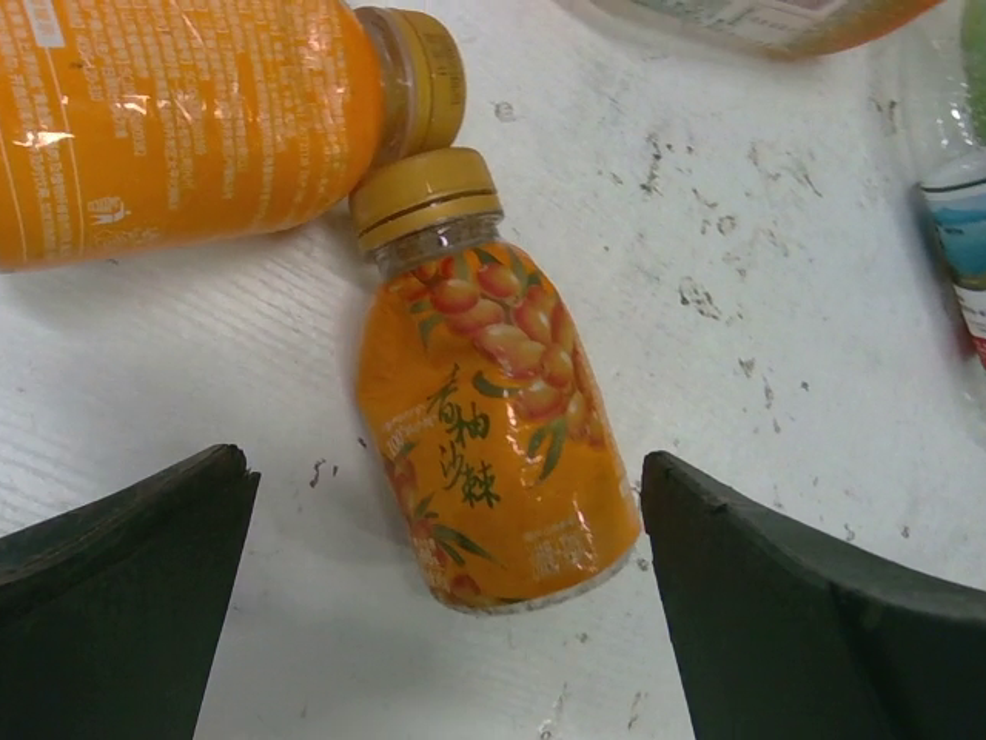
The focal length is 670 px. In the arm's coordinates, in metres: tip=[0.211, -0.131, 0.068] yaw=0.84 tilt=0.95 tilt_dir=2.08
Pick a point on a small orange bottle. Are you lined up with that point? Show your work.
Small orange bottle: at (493, 447)
Spot straight below the gripper: (407, 443)
Offset right in the image ≈ 0.015 m
Offset up in the image ≈ 0.000 m
Image right, in the arm's axes = (cos(yaw), sin(yaw)) = (cos(0.84), sin(0.84)) = (0.667, 0.745)
Image up, in the arm's axes = (-sin(yaw), cos(yaw)) = (-0.745, 0.667)
Move = offset right × image right + offset up × image up = 0.015 × (0.667, 0.745) + 0.000 × (-0.745, 0.667) = (0.010, 0.011) m
Goal = tip + move = (0.211, -0.131) + (0.010, 0.011) = (0.221, -0.120) m
Distance to move = √(0.010² + 0.011²) = 0.015 m
Lined up (within 0.02 m)? 0.015 < 0.02, so yes
